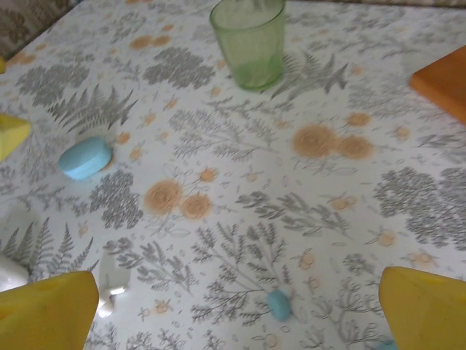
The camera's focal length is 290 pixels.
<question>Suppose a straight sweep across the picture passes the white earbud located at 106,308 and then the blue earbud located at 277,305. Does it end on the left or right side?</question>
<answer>Right.</answer>
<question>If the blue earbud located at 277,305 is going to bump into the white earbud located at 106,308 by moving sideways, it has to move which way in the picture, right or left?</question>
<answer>Left.</answer>
